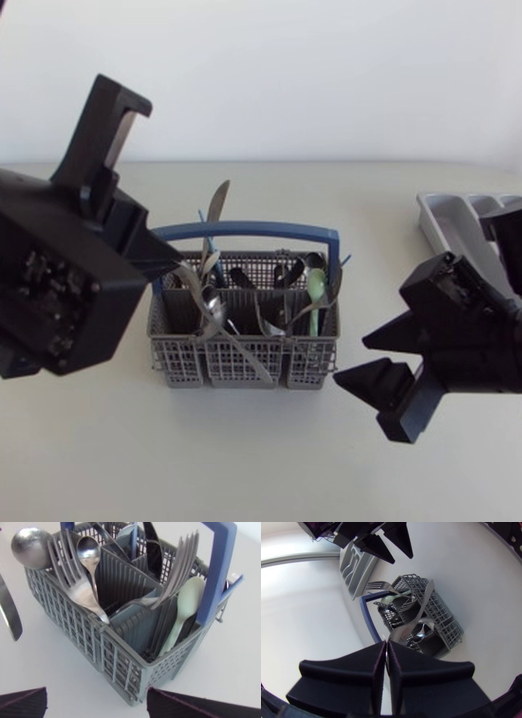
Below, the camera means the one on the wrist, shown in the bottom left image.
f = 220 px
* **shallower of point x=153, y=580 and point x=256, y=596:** Point x=153, y=580.
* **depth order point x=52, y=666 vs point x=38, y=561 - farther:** Point x=52, y=666.
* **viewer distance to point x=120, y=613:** 20 cm.
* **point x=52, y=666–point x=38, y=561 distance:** 15 cm.
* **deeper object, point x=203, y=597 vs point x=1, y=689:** Point x=1, y=689.
